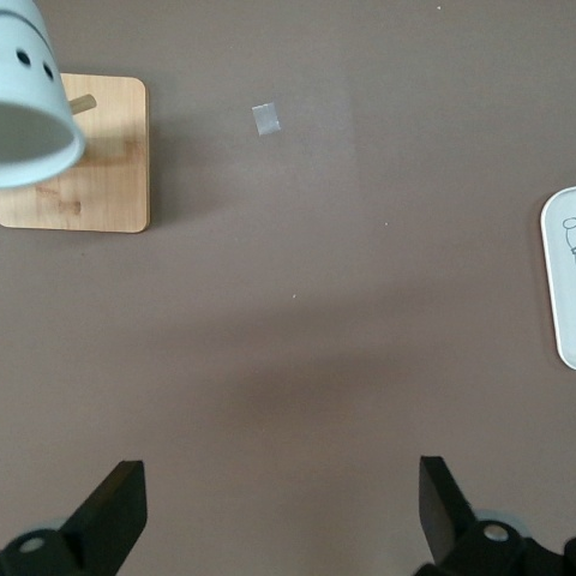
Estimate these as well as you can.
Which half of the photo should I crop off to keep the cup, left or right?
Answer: right
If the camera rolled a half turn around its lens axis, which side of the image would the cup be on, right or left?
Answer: right
